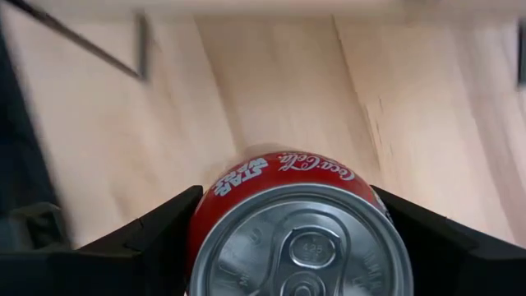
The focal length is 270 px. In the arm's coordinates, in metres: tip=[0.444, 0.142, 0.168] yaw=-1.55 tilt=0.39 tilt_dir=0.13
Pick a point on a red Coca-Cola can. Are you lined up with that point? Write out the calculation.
Red Coca-Cola can: pixel (292, 234)
Going straight down, the gripper lands at: (287, 194)
Error right in the image ~ 0.000 m
Error up in the image ~ -0.005 m
Image right, in the arm's axes = (cos(yaw), sin(yaw)) = (cos(-1.55), sin(-1.55)) = (0.021, -1.000)
Image up, in the arm's axes = (-sin(yaw), cos(yaw)) = (1.000, 0.021)
Move = error right * image right + error up * image up = 0.000 * (0.021, -1.000) + (-0.005) * (1.000, 0.021) = (-0.005, 0.000) m
New position = tip + move = (0.444, 0.142) + (-0.005, 0.000) = (0.439, 0.142) m
Distance to move = sqrt((-0.005)**2 + 0.000**2) = 0.005 m
Lined up (within 0.02 m)? 0.005 < 0.02, so yes
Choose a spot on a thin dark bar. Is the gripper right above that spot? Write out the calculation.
Thin dark bar: pixel (48, 20)
Going straight down, the gripper lands at: (287, 194)
Error right in the image ~ -0.246 m
Error up in the image ~ 0.159 m
Image right, in the arm's axes = (cos(yaw), sin(yaw)) = (cos(-1.55), sin(-1.55)) = (0.021, -1.000)
Image up, in the arm's axes = (-sin(yaw), cos(yaw)) = (1.000, 0.021)
Move = error right * image right + error up * image up = -0.246 * (0.021, -1.000) + 0.159 * (1.000, 0.021) = (0.154, 0.249) m
New position = tip + move = (0.444, 0.142) + (0.154, 0.249) = (0.598, 0.391) m
Distance to move = sqrt(0.154**2 + 0.249**2) = 0.293 m
Lined up (within 0.02 m)? 0.293 >= 0.02, so no
